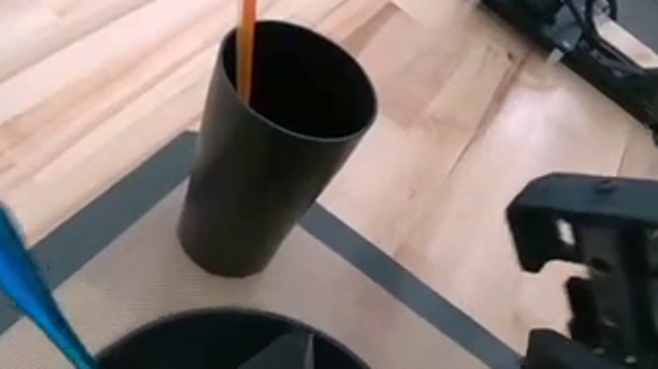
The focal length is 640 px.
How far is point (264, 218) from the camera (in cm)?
31.9
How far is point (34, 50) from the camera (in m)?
0.396
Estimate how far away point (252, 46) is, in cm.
29.2
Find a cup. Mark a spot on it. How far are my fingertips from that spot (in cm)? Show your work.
Where the fingertips would meet: at (425, 364), depth ≈ 11.0 cm
Cup: at (279, 140), depth ≈ 26.8 cm
Forward = object depth − fingertip depth = 26.8 − 11.0 = 15.8 cm
Right of the fingertips ≈ -4.7 cm
Down from the fingertips ≈ -6.7 cm
Total distance = √(forward² + right² + down²) = √(15.8² + (-4.7)² + (-6.7)²) = 17.8 cm
